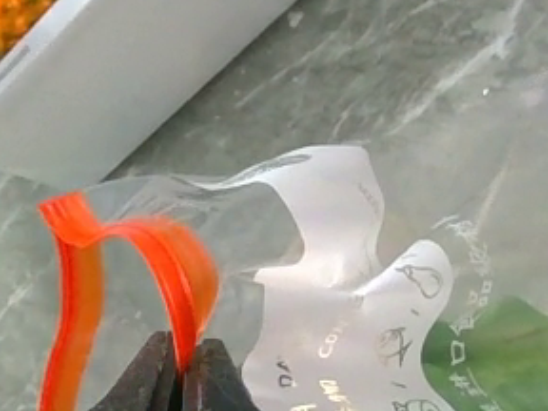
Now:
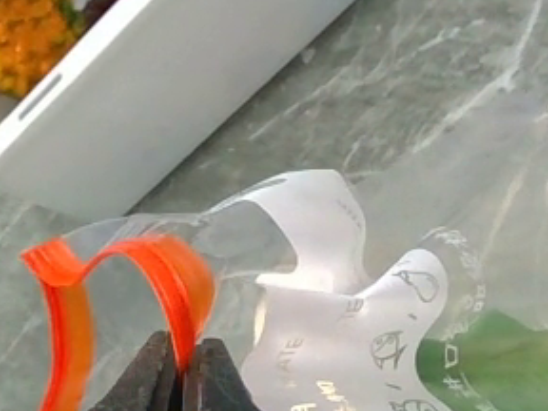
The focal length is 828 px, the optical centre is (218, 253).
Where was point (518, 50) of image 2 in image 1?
[512, 15]
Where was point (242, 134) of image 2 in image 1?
[228, 101]
